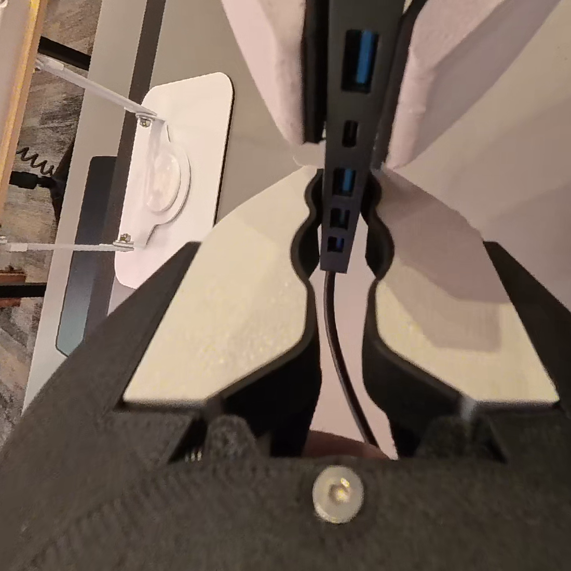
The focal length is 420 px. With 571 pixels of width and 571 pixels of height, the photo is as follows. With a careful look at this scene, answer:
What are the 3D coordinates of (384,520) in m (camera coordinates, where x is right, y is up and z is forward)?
(0.012, -0.025, 0.052)

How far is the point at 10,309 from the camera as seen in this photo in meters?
2.795

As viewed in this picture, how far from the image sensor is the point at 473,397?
0.064 meters

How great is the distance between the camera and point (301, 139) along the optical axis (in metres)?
0.072

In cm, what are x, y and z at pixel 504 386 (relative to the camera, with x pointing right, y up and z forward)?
(3.4, -1.5, 6.5)

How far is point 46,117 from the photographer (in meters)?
2.658

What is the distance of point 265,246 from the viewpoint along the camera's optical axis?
94 mm

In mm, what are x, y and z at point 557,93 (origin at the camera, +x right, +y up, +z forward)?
(149, 104, 195)

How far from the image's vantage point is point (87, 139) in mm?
596

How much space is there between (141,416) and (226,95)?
1.229ft

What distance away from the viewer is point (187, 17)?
43.7 centimetres

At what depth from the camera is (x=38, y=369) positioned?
651mm

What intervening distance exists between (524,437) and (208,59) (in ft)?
1.468

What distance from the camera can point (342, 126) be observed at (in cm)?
6.9
